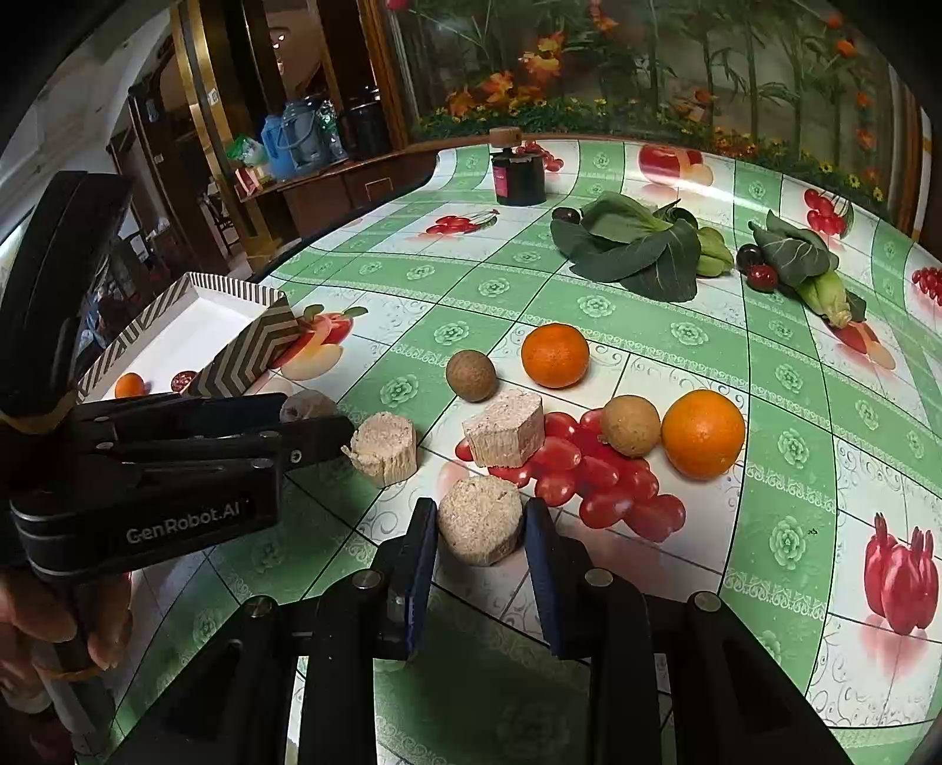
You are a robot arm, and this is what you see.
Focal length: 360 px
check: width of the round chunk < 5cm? yes
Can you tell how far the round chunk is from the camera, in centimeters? about 11.1cm
